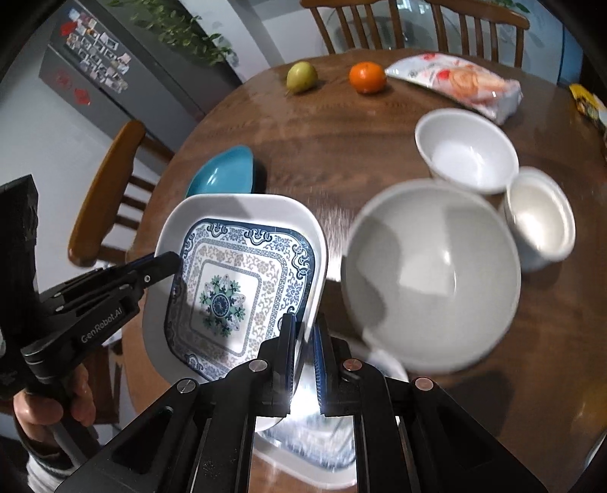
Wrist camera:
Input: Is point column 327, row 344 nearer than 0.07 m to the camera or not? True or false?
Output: false
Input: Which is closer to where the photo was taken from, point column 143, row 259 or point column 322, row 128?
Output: point column 143, row 259
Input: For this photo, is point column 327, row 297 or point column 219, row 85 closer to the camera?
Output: point column 327, row 297
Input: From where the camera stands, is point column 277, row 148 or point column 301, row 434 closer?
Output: point column 301, row 434
